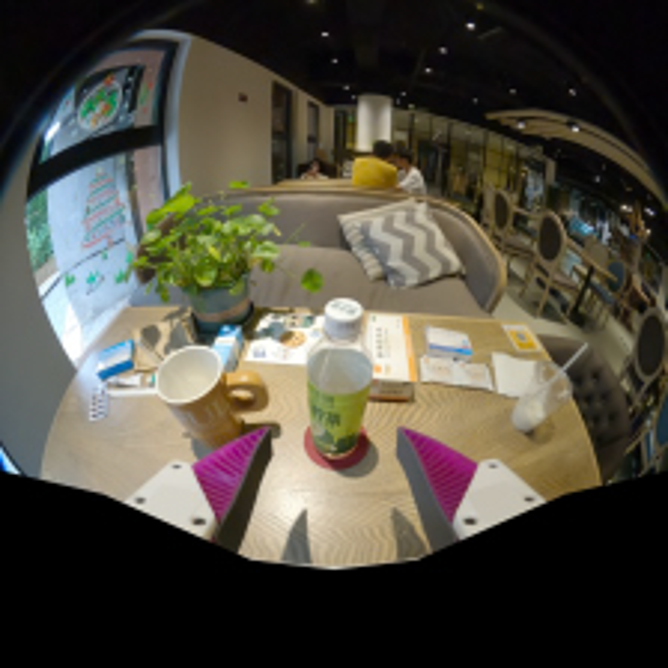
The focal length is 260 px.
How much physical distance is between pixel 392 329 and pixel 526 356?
1.147 feet

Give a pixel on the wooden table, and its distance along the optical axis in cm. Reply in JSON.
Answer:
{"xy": [329, 514], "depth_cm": 25.9}

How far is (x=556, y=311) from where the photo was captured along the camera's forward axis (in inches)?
82.36

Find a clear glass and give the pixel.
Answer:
(538, 407)

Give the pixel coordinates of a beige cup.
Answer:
(198,392)

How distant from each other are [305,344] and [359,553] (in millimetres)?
370

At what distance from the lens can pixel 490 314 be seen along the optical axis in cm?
102.0

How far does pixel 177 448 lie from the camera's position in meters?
0.302

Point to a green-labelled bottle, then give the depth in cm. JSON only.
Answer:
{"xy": [341, 398], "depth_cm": 22.5}

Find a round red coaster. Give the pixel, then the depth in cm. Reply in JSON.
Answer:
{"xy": [341, 460], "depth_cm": 31.8}

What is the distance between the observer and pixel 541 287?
7.876 feet

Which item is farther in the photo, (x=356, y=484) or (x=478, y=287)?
(x=478, y=287)

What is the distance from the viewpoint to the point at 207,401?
0.246 m

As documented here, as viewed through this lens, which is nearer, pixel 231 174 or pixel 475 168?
pixel 231 174

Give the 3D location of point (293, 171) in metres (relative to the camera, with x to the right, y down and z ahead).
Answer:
(-0.717, -2.758, 3.807)

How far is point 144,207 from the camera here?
1.146 m

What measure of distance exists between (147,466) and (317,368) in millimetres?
316

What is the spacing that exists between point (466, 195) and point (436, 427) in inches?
257.94

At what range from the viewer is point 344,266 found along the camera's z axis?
1212 mm

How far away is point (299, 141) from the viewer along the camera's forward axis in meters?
3.553

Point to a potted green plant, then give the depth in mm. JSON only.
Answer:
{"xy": [210, 251], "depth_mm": 368}

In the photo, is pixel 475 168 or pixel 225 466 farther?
pixel 475 168

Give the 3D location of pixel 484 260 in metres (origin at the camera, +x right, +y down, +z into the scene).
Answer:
(0.679, -0.327, 1.017)
